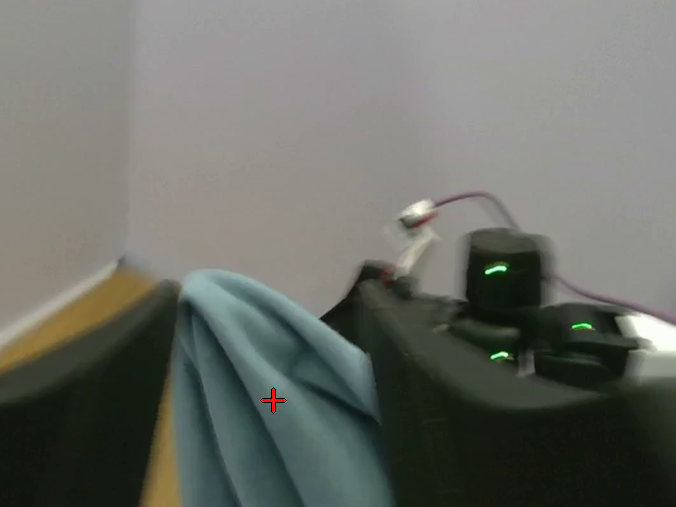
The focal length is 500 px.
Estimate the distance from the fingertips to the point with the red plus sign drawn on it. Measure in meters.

That's about 0.034 metres.

